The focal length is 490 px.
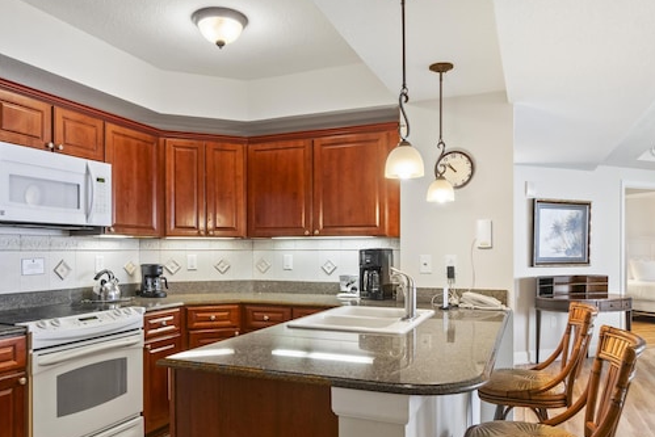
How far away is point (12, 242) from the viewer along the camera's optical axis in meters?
2.86

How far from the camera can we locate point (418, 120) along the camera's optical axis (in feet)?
11.0

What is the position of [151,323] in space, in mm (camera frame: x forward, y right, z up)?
(3025, -1115, -667)

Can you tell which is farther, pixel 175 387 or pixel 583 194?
pixel 583 194

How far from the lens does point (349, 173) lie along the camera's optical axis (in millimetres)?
3572

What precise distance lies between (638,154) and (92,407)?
5418 mm

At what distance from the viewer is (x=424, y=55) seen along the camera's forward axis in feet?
8.39

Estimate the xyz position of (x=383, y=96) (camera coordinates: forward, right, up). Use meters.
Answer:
(3.50, 0.40, 0.86)

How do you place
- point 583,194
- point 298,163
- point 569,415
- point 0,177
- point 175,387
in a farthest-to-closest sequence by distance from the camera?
point 583,194 > point 298,163 > point 0,177 > point 569,415 > point 175,387

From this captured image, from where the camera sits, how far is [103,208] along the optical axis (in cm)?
304

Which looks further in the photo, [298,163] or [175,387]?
[298,163]

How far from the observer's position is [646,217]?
27.4 feet

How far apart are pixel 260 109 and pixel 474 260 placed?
2.00 metres

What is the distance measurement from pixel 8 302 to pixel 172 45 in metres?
1.90

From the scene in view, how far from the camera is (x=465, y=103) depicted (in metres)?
3.24

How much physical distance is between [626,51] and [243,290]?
10.2 feet

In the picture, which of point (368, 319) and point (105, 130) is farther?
point (105, 130)

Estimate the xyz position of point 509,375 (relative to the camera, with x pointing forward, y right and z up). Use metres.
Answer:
(2.46, 0.93, -0.80)

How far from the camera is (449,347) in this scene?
1761 mm

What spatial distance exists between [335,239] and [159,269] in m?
1.37

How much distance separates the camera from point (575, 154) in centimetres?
490

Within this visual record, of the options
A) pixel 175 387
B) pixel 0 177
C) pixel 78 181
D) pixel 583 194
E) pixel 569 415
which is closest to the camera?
pixel 175 387

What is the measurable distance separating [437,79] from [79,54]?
220 centimetres
